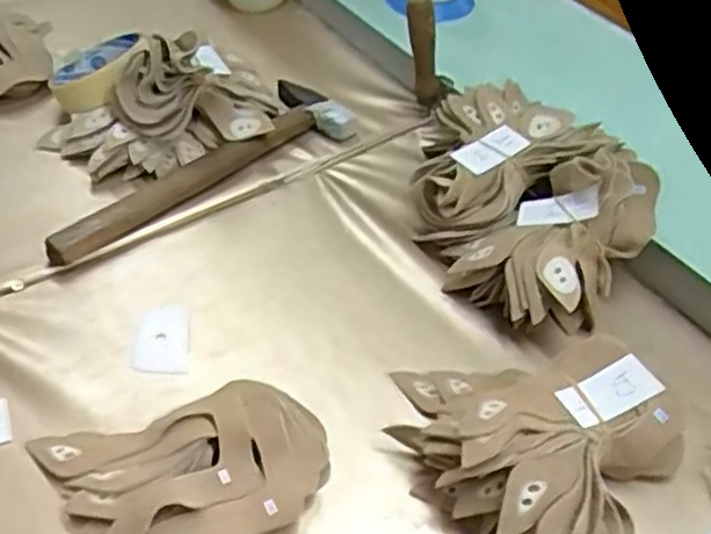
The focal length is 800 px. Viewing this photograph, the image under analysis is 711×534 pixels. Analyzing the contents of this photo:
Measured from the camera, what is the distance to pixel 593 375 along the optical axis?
435 mm

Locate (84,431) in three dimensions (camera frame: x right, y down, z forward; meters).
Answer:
(-0.151, 0.091, 0.440)

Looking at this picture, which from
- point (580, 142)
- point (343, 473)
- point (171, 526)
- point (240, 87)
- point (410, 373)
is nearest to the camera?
point (171, 526)

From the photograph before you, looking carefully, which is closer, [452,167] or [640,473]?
[640,473]

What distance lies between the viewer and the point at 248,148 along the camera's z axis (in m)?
0.59

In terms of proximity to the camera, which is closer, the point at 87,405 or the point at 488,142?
the point at 87,405

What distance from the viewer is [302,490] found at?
0.41 m

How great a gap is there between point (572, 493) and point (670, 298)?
188mm

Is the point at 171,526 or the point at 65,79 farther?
the point at 65,79

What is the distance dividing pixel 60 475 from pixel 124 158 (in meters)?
0.25

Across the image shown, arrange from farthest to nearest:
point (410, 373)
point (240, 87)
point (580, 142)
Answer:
point (240, 87)
point (580, 142)
point (410, 373)

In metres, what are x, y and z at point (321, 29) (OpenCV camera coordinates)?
(-0.031, -0.217, 0.724)

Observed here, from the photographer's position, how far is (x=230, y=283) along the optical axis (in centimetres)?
52.4

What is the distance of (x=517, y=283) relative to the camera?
486mm

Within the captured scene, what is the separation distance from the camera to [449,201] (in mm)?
531

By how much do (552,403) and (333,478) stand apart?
0.406 feet

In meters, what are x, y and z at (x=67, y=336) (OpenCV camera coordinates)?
(-0.177, 0.043, 0.486)

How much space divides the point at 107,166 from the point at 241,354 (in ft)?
0.62

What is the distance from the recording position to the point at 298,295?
0.52m

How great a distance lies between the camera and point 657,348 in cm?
49.5

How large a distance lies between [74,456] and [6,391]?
66 millimetres

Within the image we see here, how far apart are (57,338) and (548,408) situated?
0.958ft

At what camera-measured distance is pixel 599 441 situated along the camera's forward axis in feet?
1.35
